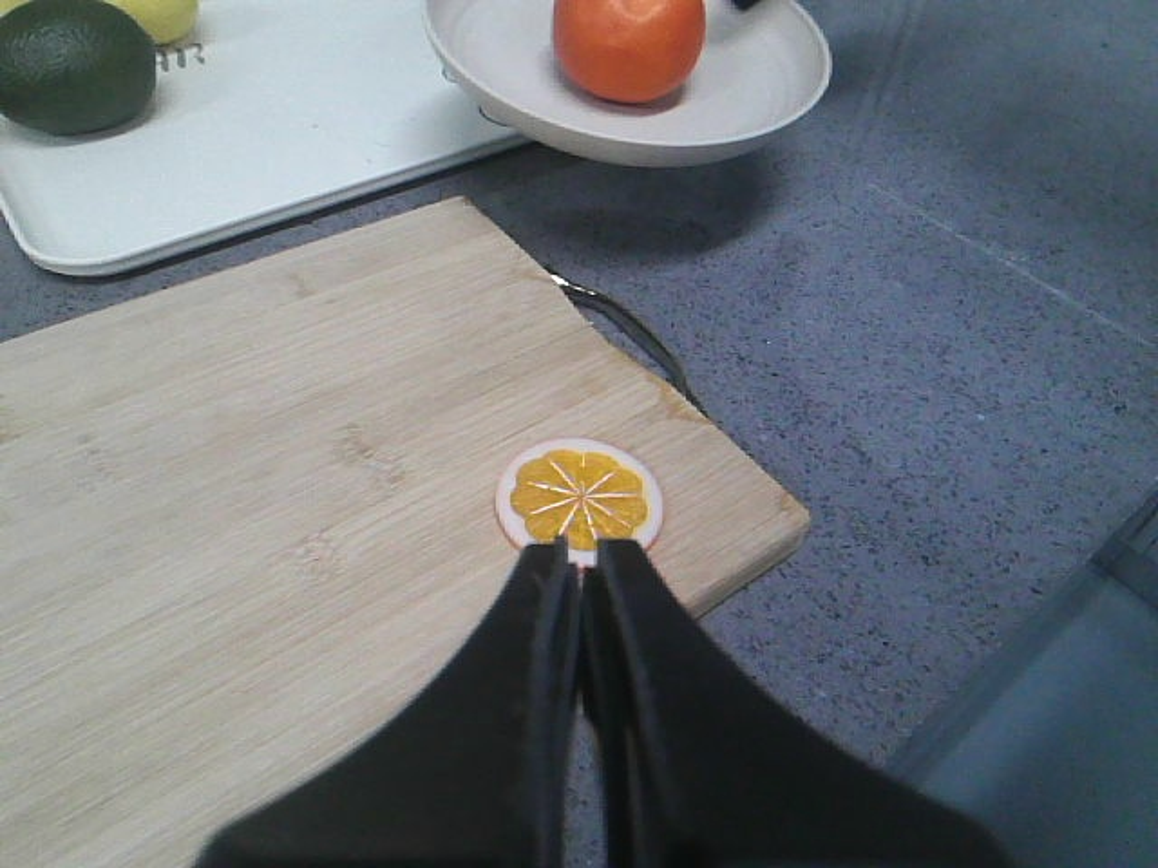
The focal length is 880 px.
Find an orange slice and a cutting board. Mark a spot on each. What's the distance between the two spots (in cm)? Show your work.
Orange slice: at (576, 489), depth ≈ 30.9 cm
Cutting board: at (256, 452), depth ≈ 32.0 cm
Gap across the image ≈ 11.6 cm
Depth gap = 32.0 - 30.9 = 1.1 cm
Distance = √(gap across the image² + depth gap²) = √(11.6² + 1.1²) = 11.7 cm
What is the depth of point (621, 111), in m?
0.432
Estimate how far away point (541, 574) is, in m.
0.110
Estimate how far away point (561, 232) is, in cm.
44.7
